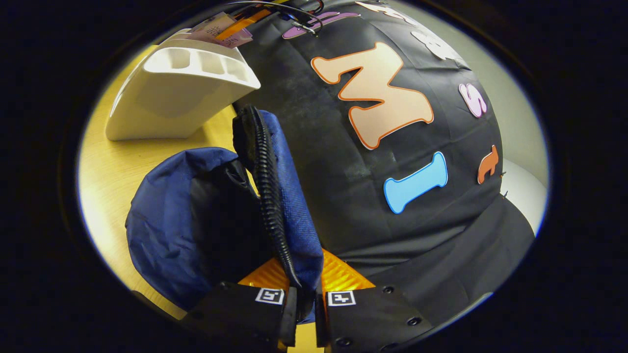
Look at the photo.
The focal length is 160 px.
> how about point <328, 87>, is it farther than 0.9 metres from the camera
No
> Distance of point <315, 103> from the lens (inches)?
Estimated at 16.7 inches.
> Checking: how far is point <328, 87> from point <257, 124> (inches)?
~16.5 inches
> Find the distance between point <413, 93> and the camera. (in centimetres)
Depth: 34.8 centimetres.
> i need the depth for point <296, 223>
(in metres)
Estimated at 0.092 metres.
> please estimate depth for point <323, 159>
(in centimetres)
It's about 48.4 centimetres away.
